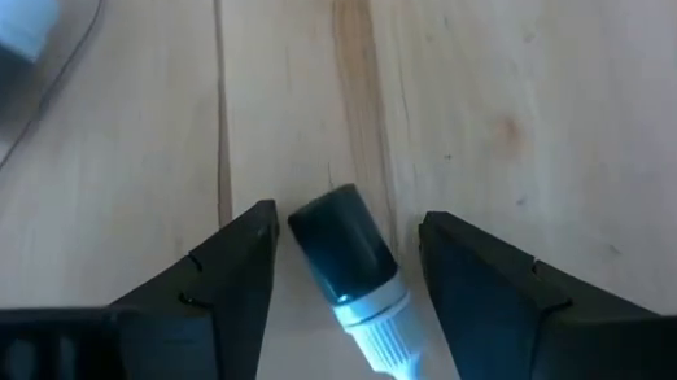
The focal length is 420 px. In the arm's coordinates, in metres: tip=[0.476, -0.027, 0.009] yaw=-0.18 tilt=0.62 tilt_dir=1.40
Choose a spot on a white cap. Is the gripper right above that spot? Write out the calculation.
White cap: pixel (13, 16)
Where the gripper would land: (351, 224)
Error right in the picture ≈ -0.083 m
Error up in the picture ≈ 0.049 m
Picture right, in the arm's axes = (cos(yaw), sin(yaw)) = (cos(-0.18), sin(-0.18)) = (0.984, -0.179)
Picture up, in the arm's axes = (-sin(yaw), cos(yaw)) = (0.179, 0.984)
Move = error right × picture right + error up × picture up = -0.083 × (0.984, -0.179) + 0.049 × (0.179, 0.984) = (-0.073, 0.063) m
New position = tip + move = (0.476, -0.027) + (-0.073, 0.063) = (0.403, 0.036) m
Distance to move = √((-0.073)² + 0.063²) = 0.096 m
Lined up (within 0.02 m)? 0.096 ≥ 0.02, so no
